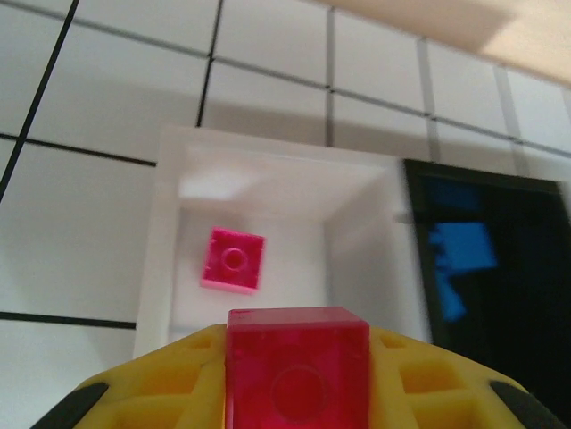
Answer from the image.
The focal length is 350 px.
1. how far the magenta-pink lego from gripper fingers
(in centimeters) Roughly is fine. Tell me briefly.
3 centimeters away.
